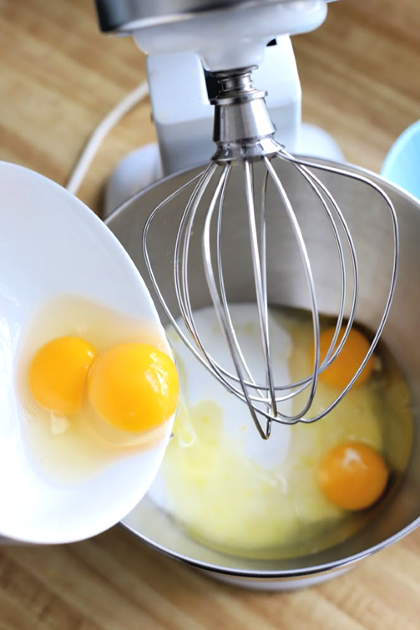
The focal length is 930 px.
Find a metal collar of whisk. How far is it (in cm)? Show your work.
Position in the image: (241, 120)
Edges: (233, 70), (249, 160)
Size in pixels = √((249 - 233)² + (160 - 70)²) = 91 px
True size ≈ 3.7 cm
Depth = focal length · true size / size in pixels = 930 · 3.7 / 91 = 37.8 cm
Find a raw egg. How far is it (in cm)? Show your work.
Position in the image: (67, 388)
Edges: (88, 477), (95, 302)
Size in pixels = √((95 - 88)² + (477 - 302)²) = 175 px
True size ≈ 8.1 cm
Depth = focal length · true size / size in pixels = 930 · 8.1 / 175 = 43.0 cm
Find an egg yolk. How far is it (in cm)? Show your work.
Position in the image: (134, 386)
Edges: (88, 377), (177, 396)
Size in pixels = √((177 - 88)² + (396 - 377)²) = 91 px
True size ≈ 4.1 cm
Depth = focal length · true size / size in pixels = 930 · 4.1 / 91 = 41.9 cm
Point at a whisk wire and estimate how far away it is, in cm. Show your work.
Position in the image: (221, 166)
Edges: (232, 71), (288, 423)
Size in pixels = √((288 - 232)² + (423 - 71)²) = 356 px
True size ≈ 16.1 cm
Depth = focal length · true size / size in pixels = 930 · 16.1 / 356 = 42.1 cm
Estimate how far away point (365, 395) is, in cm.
56.2
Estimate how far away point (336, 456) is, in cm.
53.3
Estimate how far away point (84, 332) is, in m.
0.446
